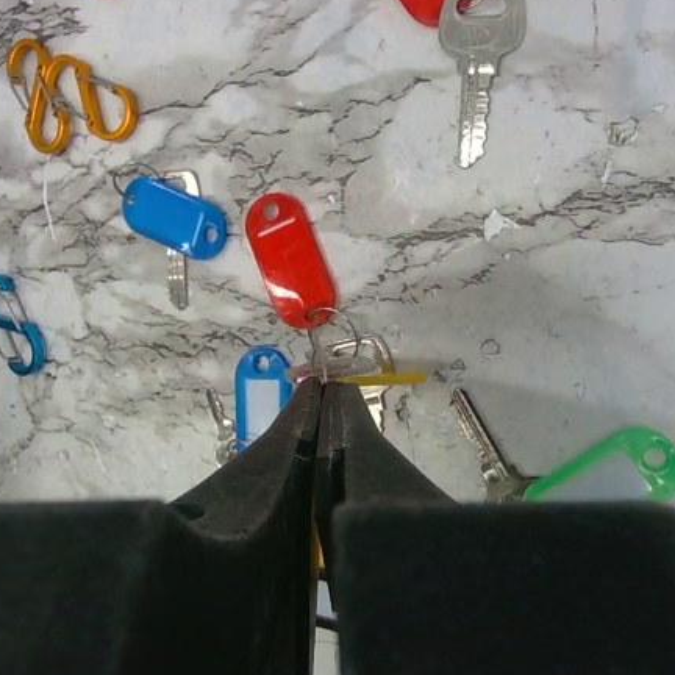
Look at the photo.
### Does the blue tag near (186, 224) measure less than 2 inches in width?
Yes

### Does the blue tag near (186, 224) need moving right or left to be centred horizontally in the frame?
right

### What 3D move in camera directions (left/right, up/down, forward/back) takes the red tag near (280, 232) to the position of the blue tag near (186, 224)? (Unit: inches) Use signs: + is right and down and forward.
[-1.4, -0.2, 0.7]

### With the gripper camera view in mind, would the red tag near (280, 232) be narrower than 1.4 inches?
Yes

